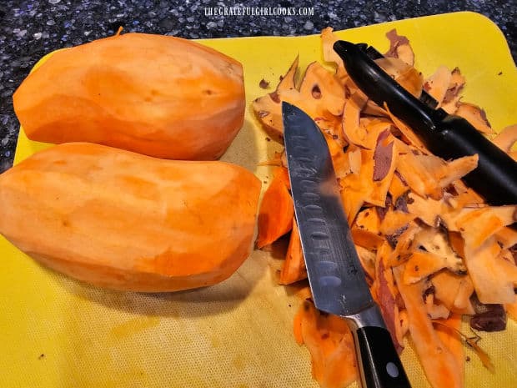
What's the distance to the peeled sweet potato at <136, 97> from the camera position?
About 16.1 inches
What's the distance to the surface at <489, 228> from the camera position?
About 16.9 inches
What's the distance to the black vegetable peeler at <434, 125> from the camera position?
About 18.4 inches
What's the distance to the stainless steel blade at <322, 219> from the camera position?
About 17.2 inches
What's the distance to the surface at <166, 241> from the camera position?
About 14.8 inches
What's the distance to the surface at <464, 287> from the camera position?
About 16.9 inches
